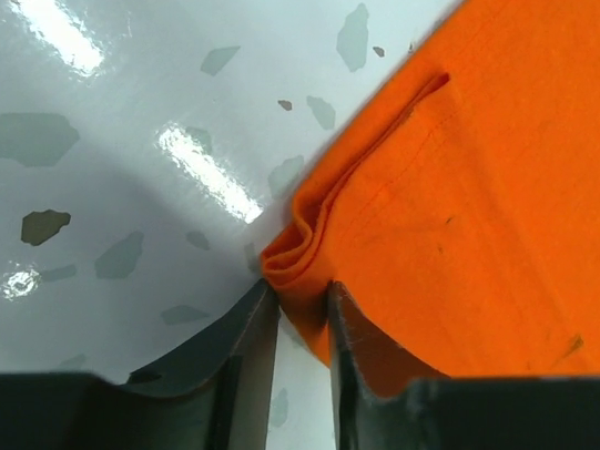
1. is the spot at pixel x=485, y=134 closer than 9 centimeters to the camera
No.
2. How far away from the viewer does the spot at pixel x=280, y=351 sit? No need to be exact.
16 centimeters.
3. Can you see whether the spot at pixel x=174, y=151 or the spot at pixel x=345, y=228 is farther from the camera?
The spot at pixel x=345, y=228.
4. depth from camera for the spot at pixel x=539, y=208
No need to be exact.
21 centimeters.
5. Does the spot at pixel x=540, y=183 sit beyond the 48 centimeters mark from the camera?
No.
6. What's the depth to the spot at pixel x=314, y=440? No need to be exact.
18 centimeters.
